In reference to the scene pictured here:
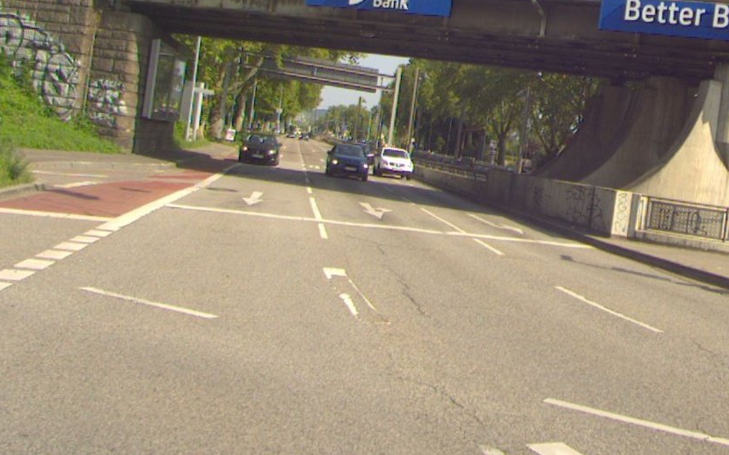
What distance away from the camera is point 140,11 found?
34983mm

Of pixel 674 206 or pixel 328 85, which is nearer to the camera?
pixel 674 206

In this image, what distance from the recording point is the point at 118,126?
32.1 metres

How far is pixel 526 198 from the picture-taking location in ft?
88.8

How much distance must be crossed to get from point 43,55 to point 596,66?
64.9 ft

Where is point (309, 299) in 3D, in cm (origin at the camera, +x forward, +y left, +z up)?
(891, 50, -67)

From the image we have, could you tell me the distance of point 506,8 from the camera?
2550 centimetres

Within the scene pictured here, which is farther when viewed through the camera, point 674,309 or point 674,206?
point 674,206

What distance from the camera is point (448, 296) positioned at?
9.91 m

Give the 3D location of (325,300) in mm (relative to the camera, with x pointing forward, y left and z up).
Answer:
(8926, 338, -692)

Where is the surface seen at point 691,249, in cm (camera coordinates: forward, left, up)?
(1846, -727, -51)

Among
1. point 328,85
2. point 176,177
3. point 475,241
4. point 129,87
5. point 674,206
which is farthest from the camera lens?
point 328,85

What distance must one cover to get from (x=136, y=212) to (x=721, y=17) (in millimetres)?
14811

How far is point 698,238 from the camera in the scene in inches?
734

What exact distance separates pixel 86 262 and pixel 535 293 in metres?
5.12

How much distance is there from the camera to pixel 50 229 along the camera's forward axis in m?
12.1

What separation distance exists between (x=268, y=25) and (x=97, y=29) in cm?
580

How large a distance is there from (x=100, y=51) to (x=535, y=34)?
15.9 m

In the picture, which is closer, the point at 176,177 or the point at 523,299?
the point at 523,299

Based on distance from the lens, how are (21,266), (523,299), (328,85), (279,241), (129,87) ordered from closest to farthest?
(21,266)
(523,299)
(279,241)
(129,87)
(328,85)

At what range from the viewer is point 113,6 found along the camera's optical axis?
1294 inches

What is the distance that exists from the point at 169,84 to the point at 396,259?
1027 inches

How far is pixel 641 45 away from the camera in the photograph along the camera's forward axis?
23362mm
